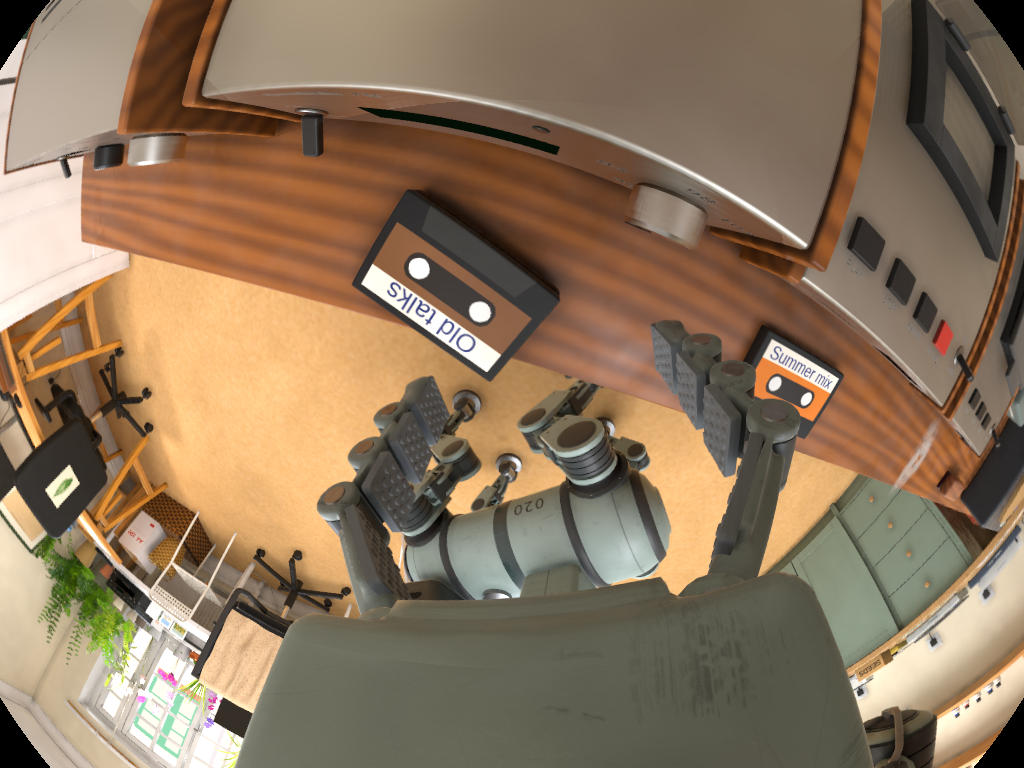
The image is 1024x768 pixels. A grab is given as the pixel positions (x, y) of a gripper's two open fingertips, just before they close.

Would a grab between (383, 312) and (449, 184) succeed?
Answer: Yes

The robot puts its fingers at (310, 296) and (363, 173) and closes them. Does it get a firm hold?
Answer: No

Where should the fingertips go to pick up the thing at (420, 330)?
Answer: [[418, 337], [502, 221]]

